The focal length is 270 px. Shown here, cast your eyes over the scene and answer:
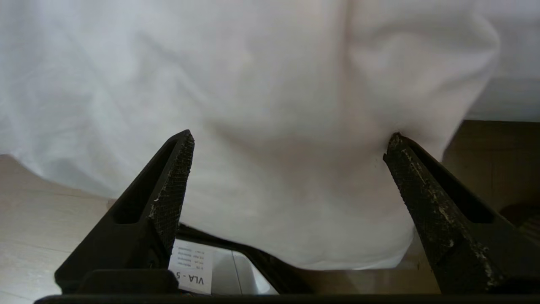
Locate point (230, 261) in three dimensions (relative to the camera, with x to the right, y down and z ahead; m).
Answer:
(-0.078, 0.208, 0.522)

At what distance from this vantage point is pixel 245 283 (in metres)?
0.519

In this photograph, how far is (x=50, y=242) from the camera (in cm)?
104.6

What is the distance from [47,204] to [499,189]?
1381 mm

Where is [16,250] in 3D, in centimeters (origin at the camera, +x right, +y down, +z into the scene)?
(-103.6, 39.8, 111.5)

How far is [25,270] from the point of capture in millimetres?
1115

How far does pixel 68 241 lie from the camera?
1.011m

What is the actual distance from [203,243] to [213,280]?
76 mm

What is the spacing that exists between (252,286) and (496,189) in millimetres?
555

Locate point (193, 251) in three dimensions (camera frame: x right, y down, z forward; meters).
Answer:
(-0.153, 0.198, 0.545)

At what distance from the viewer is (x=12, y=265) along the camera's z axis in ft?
3.726

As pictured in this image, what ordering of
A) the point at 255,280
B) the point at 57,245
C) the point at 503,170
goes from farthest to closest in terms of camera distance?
the point at 57,245 > the point at 503,170 > the point at 255,280

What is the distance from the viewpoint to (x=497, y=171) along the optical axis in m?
0.589

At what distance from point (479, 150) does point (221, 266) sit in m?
0.596

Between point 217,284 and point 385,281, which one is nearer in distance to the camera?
point 217,284

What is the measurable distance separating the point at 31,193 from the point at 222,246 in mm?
932

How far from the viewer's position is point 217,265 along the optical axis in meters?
0.532

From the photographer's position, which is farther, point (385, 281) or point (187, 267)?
point (385, 281)

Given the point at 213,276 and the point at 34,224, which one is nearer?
the point at 213,276

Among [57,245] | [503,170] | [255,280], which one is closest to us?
[255,280]

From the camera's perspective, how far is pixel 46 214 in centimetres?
102.0

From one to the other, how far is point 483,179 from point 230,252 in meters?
0.563

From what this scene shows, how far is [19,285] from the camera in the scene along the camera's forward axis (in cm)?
111.8
